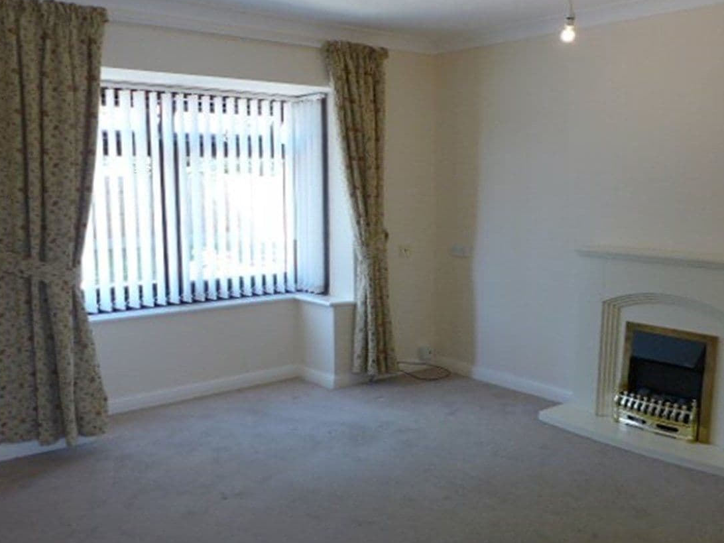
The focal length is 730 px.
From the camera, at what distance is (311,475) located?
156 inches

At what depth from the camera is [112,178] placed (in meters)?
5.08

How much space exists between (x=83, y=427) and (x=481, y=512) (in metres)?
2.35

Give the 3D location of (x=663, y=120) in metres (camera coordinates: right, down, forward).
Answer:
(1.87, -0.93, 4.43)

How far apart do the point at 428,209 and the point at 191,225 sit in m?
1.89

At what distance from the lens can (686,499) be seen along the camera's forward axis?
11.7ft

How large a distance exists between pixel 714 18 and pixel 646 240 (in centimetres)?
137

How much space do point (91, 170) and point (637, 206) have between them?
3348 mm

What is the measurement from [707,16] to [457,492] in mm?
3065

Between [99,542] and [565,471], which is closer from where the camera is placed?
[99,542]

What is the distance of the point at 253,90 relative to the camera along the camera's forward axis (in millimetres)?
5548

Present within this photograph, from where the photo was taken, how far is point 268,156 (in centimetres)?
583

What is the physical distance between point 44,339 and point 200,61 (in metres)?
1.99

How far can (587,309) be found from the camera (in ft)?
15.5

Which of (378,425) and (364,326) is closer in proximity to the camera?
(378,425)

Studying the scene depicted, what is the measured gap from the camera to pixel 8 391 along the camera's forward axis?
13.9 ft

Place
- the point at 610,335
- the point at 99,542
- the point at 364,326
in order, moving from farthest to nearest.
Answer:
the point at 364,326 > the point at 610,335 > the point at 99,542

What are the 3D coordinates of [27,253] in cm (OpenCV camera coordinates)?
(-184, -10, 418)

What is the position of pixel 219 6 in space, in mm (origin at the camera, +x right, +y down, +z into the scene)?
(-907, -1697, 4780)

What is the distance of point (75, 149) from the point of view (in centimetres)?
426

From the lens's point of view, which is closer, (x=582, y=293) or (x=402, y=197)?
(x=582, y=293)

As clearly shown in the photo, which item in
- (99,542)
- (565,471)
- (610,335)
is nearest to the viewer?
(99,542)

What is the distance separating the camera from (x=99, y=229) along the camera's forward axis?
5.06 metres
